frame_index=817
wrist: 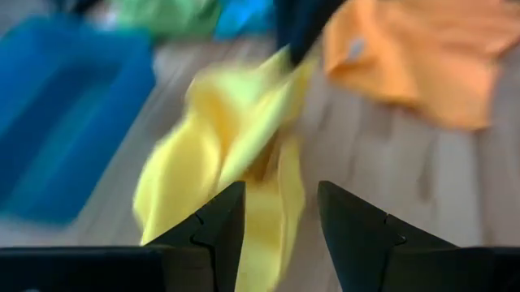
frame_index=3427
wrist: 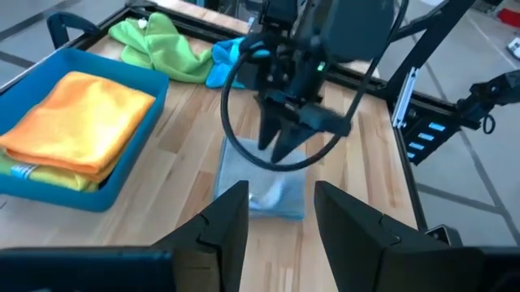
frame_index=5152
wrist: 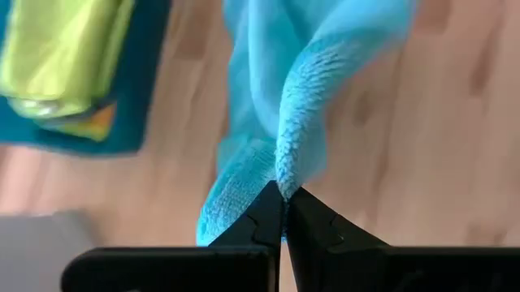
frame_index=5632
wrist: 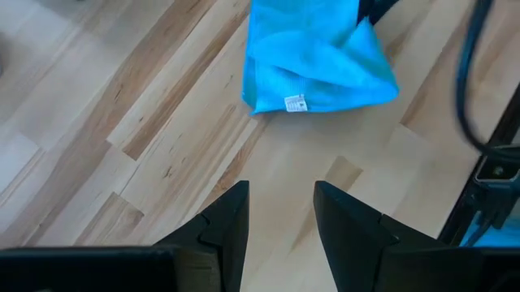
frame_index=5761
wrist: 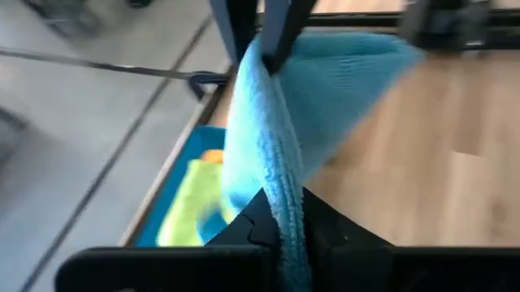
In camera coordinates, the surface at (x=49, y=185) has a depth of 186 cm.
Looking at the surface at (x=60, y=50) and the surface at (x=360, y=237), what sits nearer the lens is the surface at (x=360, y=237).
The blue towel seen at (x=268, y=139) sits 9 cm from the camera.
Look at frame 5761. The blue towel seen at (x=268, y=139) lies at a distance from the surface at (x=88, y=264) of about 6 cm.
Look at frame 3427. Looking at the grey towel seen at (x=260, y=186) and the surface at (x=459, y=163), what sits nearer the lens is the grey towel seen at (x=260, y=186).
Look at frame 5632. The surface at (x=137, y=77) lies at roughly 31 cm from the camera.
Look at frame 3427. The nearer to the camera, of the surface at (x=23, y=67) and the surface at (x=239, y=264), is the surface at (x=239, y=264).
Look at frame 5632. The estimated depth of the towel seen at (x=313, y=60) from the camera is 25 cm.
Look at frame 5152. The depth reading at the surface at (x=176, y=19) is 33 cm.
